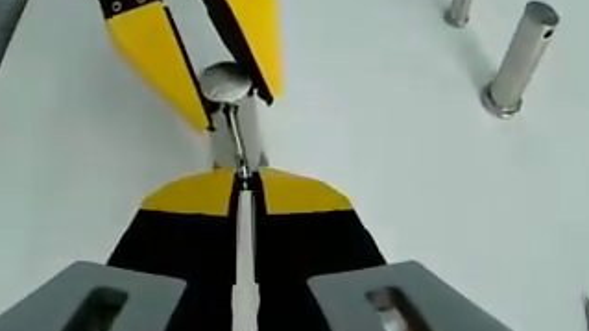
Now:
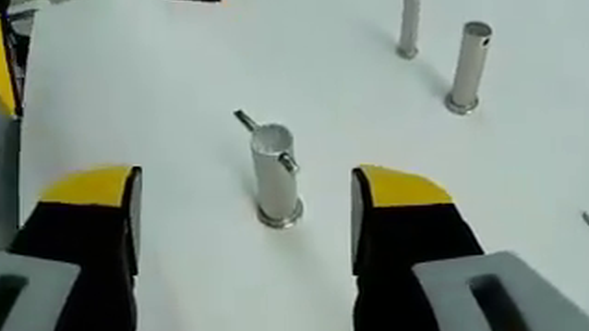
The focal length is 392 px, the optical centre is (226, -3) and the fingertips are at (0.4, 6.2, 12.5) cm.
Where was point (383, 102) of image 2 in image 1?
[410, 73]
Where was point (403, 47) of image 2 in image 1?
[452, 12]
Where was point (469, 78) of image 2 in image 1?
[518, 73]
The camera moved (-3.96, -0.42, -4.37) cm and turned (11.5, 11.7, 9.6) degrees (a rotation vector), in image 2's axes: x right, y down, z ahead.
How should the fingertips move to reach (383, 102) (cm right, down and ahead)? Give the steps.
Same point in image 1: (410, 73)
Lens distortion: large, but it has little effect on this depth
Without the rotation = (410, 73) rotated by (-11.5, -11.7, -9.6) degrees = (343, 124)
Disparity in x = 343 − 383 = -40 px
Pixels from centre = 343 − 226 = 117 px
Depth = (focal length × move right − pixels from centre × move ahead) ÷ disparity = (392 × (-3.96) − 117 × (-4.37)) ÷ (-40) = (-1552.32 − (-511.29)) ÷ (-40) = -1041.03 ÷ (-40) = 26.0 cm
Right of the camera ≈ 11.3 cm
Down from the camera ≈ 7.6 cm
From the fingertips = (right, down, depth) − fingertips = (11.3, 7.6, 26.0) − (0.4, 6.2, 12.5) = (10.9, 1.4, 13.5) cm
Between the fingers? no
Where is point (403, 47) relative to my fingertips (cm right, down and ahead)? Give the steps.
Same point in image 1: (452, 12)
Lens distortion: too large to triangulate
Depth by eye ≈ 29.9 cm
Right of the camera ≈ 14.7 cm
Down from the camera ≈ 4.1 cm
From the fingertips = (right, down, depth) − fingertips = (14.7, 4.1, 29.9) − (0.4, 6.2, 12.5) = (14.3, -2.1, 17.4) cm
Between the fingers? no
